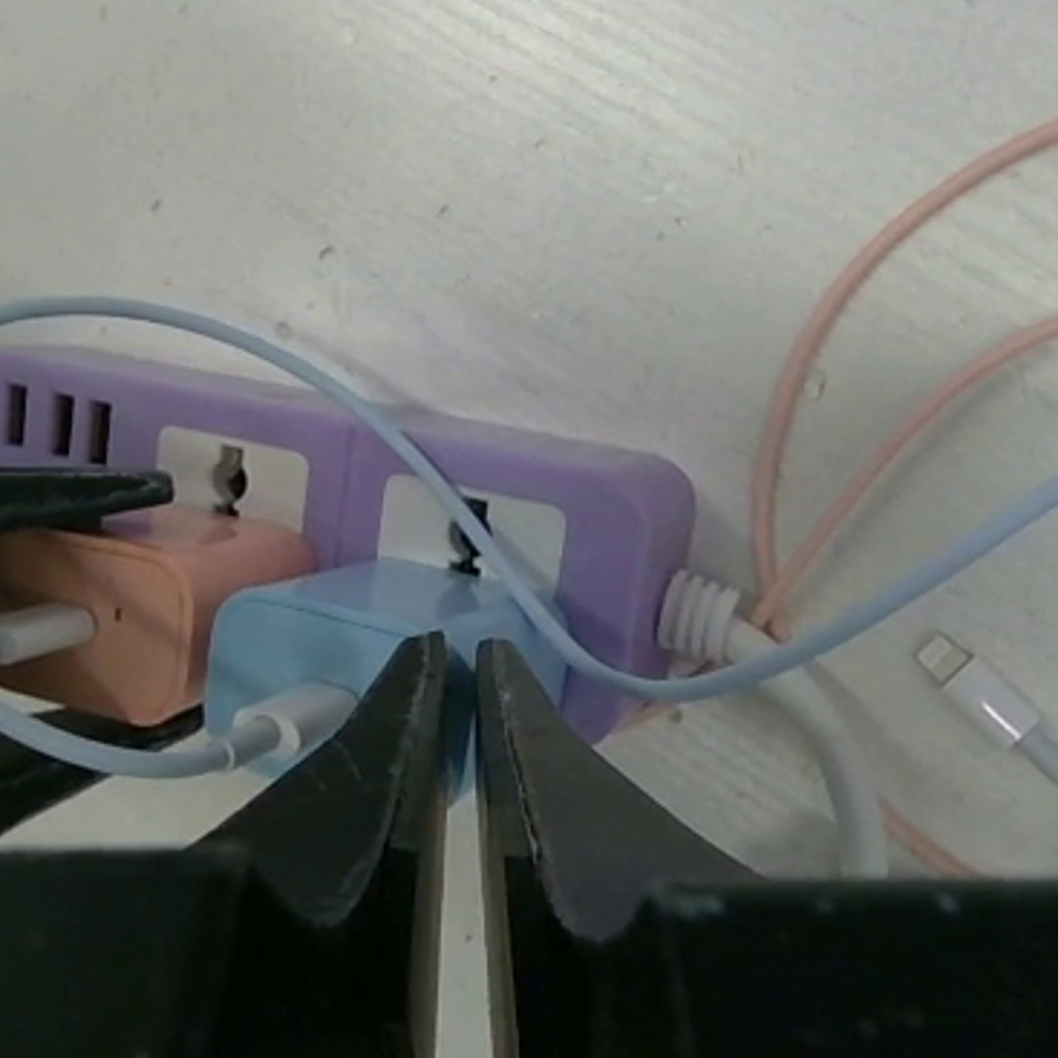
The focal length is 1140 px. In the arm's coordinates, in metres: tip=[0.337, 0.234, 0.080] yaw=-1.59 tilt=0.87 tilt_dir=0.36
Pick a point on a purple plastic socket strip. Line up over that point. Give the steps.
Purple plastic socket strip: at (10, 407)
Going straight down, the gripper lands at: (487, 652)
Gap right in the picture ≈ -0.119 m
Gap up in the picture ≈ 0.035 m
Picture right, in the arm's axes = (cos(yaw), sin(yaw)) = (cos(-1.59), sin(-1.59)) = (-0.019, -1.000)
Picture up, in the arm's axes = (-sin(yaw), cos(yaw)) = (1.000, -0.019)
Move = gap right × picture right + gap up × picture up = -0.119 × (-0.019, -1.000) + 0.035 × (1.000, -0.019) = (0.037, 0.118) m
Target = tip + move = (0.337, 0.234) + (0.037, 0.118) = (0.374, 0.352) m
Length of the move = √(0.037² + 0.118²) = 0.124 m
Lined up to begin with (within 0.02 m)? 0.124 ≥ 0.02, so no
